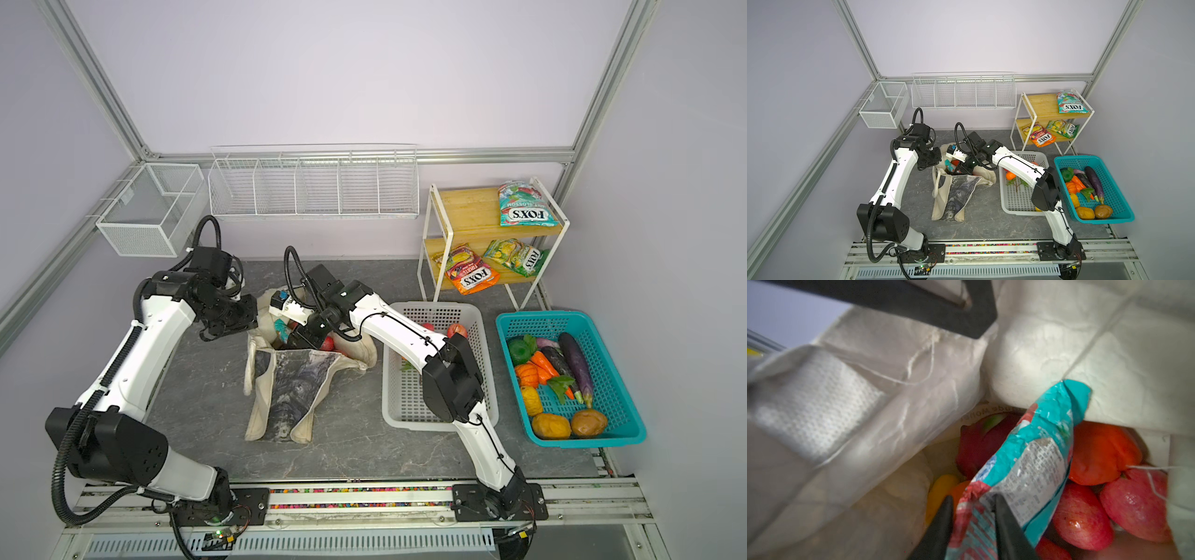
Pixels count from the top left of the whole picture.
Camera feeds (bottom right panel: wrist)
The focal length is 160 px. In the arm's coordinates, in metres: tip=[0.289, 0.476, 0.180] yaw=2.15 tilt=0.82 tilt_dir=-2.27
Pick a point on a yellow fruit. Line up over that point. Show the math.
Yellow fruit: at (941, 488)
Spot straight below the gripper: (970, 504)
Error right in the picture ≈ -0.069 m
Error up in the picture ≈ -0.004 m
Picture right, in the arm's axes = (cos(yaw), sin(yaw)) = (cos(2.15), sin(2.15)) = (-0.547, 0.837)
Picture up, in the arm's axes = (-sin(yaw), cos(yaw)) = (-0.837, -0.547)
Move = error right * picture right + error up * picture up = -0.069 * (-0.547, 0.837) + (-0.004) * (-0.837, -0.547) = (0.041, -0.056) m
Target = tip + move = (0.289, 0.476) + (0.041, -0.056) = (0.330, 0.420) m
Length of the move = sqrt(0.041^2 + (-0.056)^2) = 0.069 m
Lined up before moving (within 0.02 m)? 0.069 >= 0.02, so no
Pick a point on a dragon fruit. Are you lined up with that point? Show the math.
Dragon fruit: at (979, 445)
Spot straight below the gripper: (970, 504)
Error right in the picture ≈ -0.015 m, after correcting for the viewing angle (in raw pixels, the point is right of the landing spot)
Error up in the picture ≈ 0.045 m
Picture right, in the arm's axes = (cos(yaw), sin(yaw)) = (cos(2.15), sin(2.15)) = (-0.547, 0.837)
Picture up, in the arm's axes = (-sin(yaw), cos(yaw)) = (-0.837, -0.547)
Move = error right * picture right + error up * picture up = -0.015 * (-0.547, 0.837) + 0.045 * (-0.837, -0.547) = (-0.029, -0.037) m
Target = tip + move = (0.289, 0.476) + (-0.029, -0.037) = (0.260, 0.439) m
Length of the move = sqrt((-0.029)^2 + (-0.037)^2) = 0.047 m
Lined up (within 0.02 m)? 0.047 >= 0.02, so no
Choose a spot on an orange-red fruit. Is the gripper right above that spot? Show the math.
Orange-red fruit: at (1101, 449)
Spot straight below the gripper: (970, 504)
Error right in the picture ≈ 0.103 m
Error up in the picture ≈ 0.034 m
Picture right, in the arm's axes = (cos(yaw), sin(yaw)) = (cos(2.15), sin(2.15)) = (-0.547, 0.837)
Picture up, in the arm's axes = (-sin(yaw), cos(yaw)) = (-0.837, -0.547)
Move = error right * picture right + error up * picture up = 0.103 * (-0.547, 0.837) + 0.034 * (-0.837, -0.547) = (-0.085, 0.068) m
Target = tip + move = (0.289, 0.476) + (-0.085, 0.068) = (0.204, 0.544) m
Length of the move = sqrt((-0.085)^2 + 0.068^2) = 0.109 m
Lined up (within 0.02 m)? 0.109 >= 0.02, so no
